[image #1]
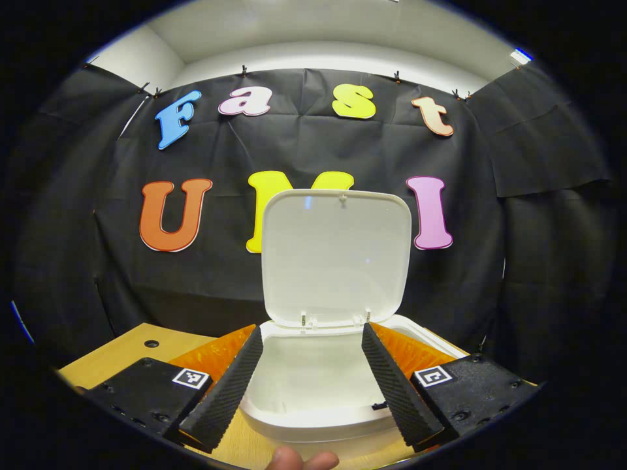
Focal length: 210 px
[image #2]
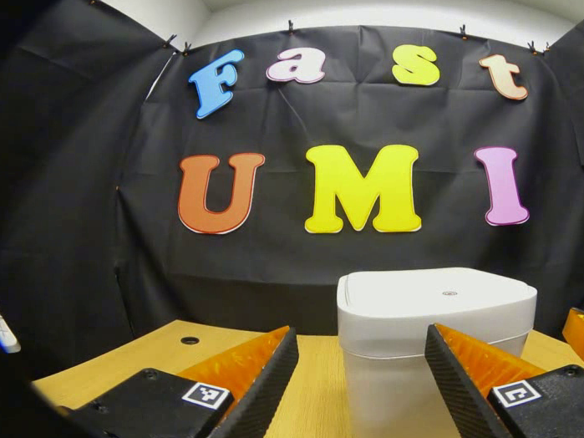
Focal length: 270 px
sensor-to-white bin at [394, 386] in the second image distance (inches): 6.7
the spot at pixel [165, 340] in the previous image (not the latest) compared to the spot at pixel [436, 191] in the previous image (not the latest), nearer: spot at pixel [165, 340] in the previous image (not the latest)
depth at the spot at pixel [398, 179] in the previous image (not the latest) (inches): 27.6
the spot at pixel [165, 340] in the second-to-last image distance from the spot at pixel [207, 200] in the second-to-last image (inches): 21.7
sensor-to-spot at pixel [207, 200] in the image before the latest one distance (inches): 24.8
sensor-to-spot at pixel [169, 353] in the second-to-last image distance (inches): 15.5
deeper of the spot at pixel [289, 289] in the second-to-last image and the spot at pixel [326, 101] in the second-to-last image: spot at pixel [326, 101] in the second-to-last image
